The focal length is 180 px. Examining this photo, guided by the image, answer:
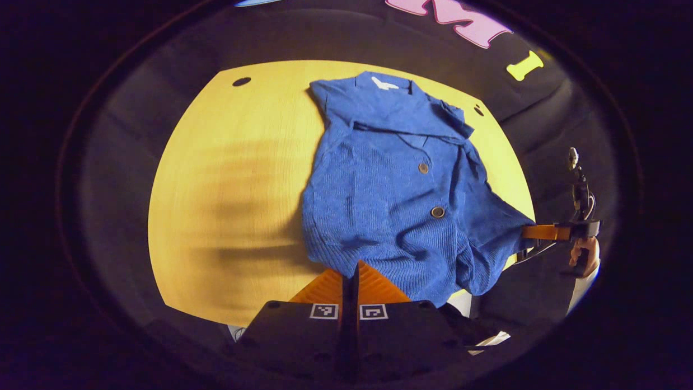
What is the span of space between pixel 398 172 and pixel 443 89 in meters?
0.530

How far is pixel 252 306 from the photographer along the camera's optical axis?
210 mm

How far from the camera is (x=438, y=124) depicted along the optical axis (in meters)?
0.374

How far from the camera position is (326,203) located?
0.869 ft

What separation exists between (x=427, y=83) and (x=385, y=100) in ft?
0.978

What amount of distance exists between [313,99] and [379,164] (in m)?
0.245

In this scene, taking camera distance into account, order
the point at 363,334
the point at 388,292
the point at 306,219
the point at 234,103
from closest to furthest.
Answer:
1. the point at 363,334
2. the point at 388,292
3. the point at 306,219
4. the point at 234,103

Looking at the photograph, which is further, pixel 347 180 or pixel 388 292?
pixel 347 180

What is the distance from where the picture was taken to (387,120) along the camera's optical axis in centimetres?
35.0

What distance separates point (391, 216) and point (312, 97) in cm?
35.4

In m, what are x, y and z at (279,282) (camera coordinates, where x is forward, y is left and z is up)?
(0.236, 0.106, -0.154)

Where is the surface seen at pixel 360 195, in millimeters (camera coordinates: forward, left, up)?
(279, -21, -1)

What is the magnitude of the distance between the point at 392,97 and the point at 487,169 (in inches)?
14.30

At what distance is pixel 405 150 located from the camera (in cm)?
33.1

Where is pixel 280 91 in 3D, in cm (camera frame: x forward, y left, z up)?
(36.3, 16.9, 30.1)

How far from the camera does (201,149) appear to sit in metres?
0.291

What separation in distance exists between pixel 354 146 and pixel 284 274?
0.895 feet

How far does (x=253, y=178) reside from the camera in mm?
284

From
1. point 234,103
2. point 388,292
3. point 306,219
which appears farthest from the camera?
point 234,103

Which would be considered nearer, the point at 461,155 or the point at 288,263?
the point at 288,263

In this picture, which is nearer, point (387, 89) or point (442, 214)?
point (442, 214)

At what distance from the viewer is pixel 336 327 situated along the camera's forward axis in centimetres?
5.6

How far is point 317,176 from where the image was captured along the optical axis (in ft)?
0.926
